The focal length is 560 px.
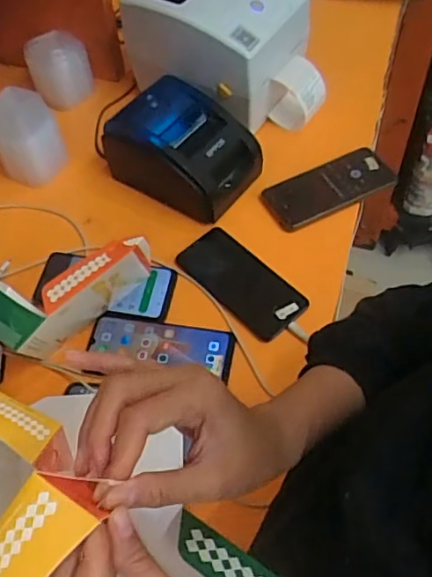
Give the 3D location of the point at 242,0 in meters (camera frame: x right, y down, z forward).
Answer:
(0.035, -0.376, 0.736)

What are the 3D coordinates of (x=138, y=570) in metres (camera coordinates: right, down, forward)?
(-0.035, 0.127, 0.248)

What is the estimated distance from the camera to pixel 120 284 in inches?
25.62

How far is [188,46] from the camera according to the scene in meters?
0.728

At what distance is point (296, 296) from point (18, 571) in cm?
45.7

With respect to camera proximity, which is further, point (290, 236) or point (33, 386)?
point (290, 236)

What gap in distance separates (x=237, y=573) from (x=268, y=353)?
1.057 feet

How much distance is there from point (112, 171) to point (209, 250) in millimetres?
199

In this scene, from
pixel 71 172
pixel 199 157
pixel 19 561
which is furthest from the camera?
pixel 71 172

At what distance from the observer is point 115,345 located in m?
0.642

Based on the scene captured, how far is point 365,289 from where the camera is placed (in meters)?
1.282

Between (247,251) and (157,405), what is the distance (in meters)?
0.441

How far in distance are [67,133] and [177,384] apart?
66.3 centimetres

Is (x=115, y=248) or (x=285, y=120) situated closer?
(x=115, y=248)

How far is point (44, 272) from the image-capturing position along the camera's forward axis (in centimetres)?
70.0

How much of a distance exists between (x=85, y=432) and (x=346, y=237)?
1.629ft

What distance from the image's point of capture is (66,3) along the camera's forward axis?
83.0 centimetres

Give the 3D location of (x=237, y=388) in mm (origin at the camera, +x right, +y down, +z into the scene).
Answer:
(24, 110, 612)

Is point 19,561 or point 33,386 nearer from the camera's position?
point 19,561

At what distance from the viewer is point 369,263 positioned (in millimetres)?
1652

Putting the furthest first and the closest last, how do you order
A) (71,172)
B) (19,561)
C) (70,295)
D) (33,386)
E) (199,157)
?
(71,172) > (199,157) > (33,386) > (70,295) > (19,561)

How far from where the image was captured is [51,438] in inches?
18.99

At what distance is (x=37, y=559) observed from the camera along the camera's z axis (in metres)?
0.242
